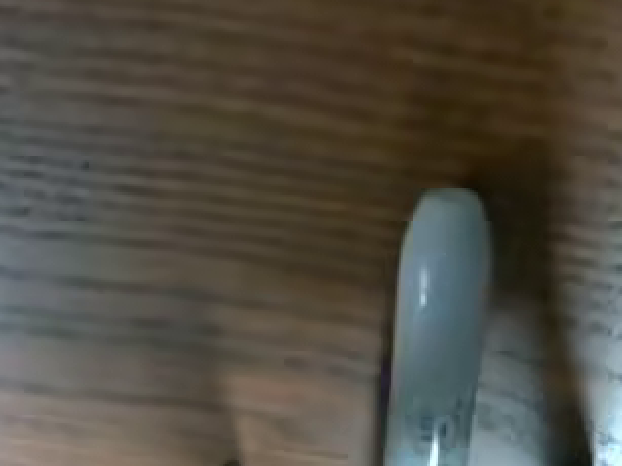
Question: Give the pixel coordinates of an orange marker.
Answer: Orange marker not found.

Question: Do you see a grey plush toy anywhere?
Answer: Nope.

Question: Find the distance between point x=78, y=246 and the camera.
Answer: Around 93 mm.

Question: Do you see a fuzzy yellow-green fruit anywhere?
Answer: Nope.

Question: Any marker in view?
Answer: Yep.

